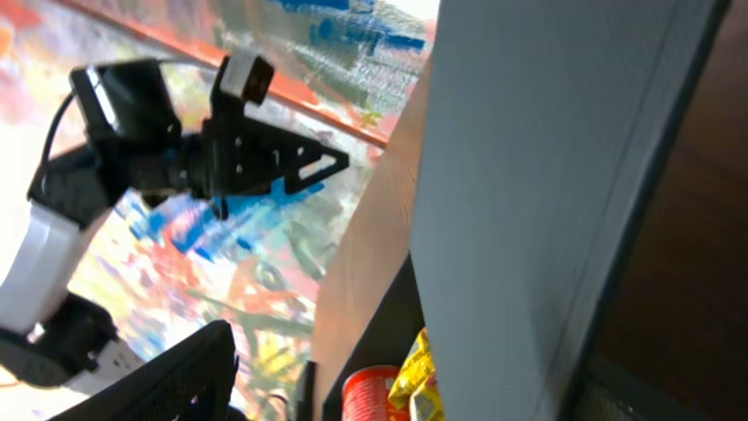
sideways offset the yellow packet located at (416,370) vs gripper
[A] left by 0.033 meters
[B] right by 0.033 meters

[B] right by 0.033 meters

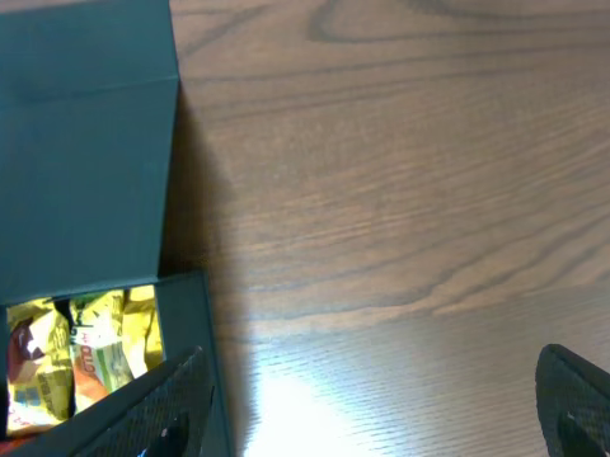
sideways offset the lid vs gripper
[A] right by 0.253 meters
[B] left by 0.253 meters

[B] left by 0.253 meters

